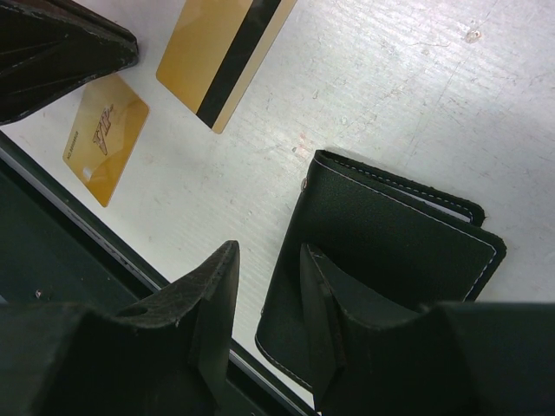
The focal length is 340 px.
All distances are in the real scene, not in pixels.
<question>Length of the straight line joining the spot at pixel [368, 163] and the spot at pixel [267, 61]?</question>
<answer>Roughly 6.6 cm.</answer>
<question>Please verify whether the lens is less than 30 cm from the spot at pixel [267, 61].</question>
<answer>Yes.</answer>
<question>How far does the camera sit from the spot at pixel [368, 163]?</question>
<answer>Roughly 14.7 cm.</answer>
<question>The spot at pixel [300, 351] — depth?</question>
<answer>Roughly 16.1 cm.</answer>
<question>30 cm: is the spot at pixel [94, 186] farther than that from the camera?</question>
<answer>No.</answer>
